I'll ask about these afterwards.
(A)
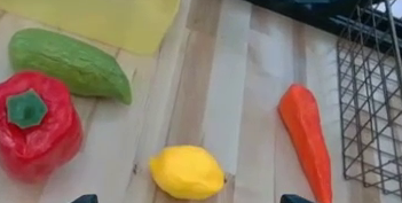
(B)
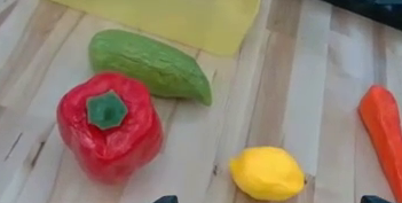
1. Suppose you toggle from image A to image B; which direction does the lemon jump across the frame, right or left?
right
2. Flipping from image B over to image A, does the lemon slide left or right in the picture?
left
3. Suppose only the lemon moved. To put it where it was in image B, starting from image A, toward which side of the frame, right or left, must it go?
right
